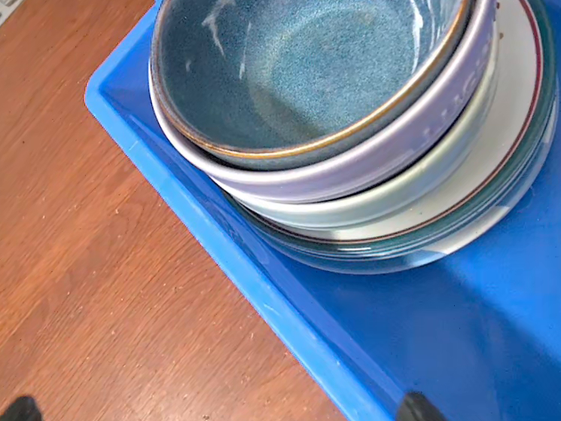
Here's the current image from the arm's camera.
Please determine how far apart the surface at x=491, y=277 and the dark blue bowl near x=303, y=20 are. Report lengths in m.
About 0.16 meters, straight-line.

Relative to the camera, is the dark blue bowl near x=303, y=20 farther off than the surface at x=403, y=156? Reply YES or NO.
YES.

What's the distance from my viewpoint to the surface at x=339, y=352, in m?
That's 0.20 meters.

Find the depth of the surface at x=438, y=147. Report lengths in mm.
Estimated at 203 millimeters.

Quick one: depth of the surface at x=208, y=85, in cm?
25 centimeters or so.

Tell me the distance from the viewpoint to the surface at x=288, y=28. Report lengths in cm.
28 centimeters, roughly.

